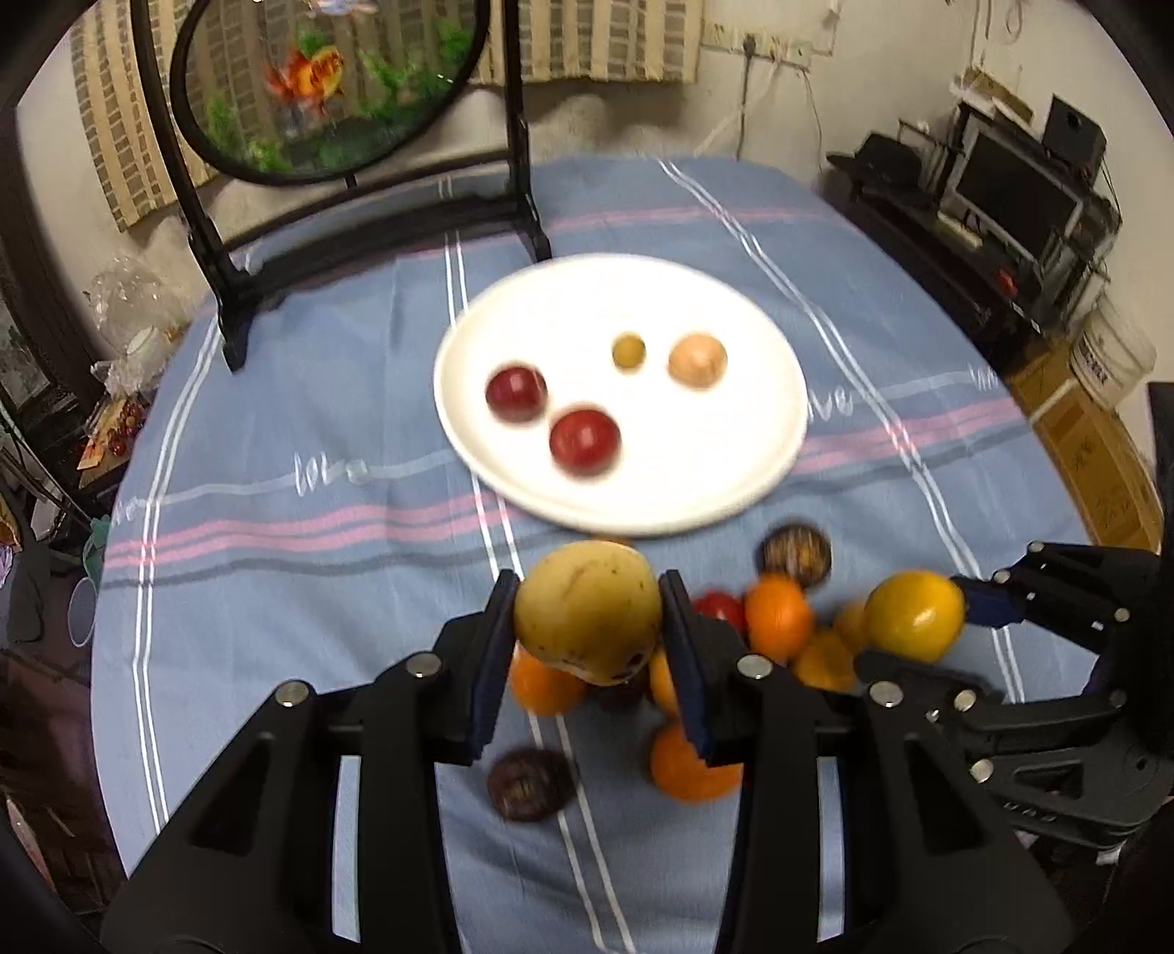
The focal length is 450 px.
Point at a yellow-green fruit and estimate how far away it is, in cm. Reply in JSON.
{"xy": [588, 610], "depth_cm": 9.7}
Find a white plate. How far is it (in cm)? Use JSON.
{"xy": [734, 470], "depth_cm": 27.3}
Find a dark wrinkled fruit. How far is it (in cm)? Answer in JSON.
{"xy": [530, 782], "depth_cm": 16.9}
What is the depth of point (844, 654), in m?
0.19
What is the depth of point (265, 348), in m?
0.36
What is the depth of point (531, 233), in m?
0.40
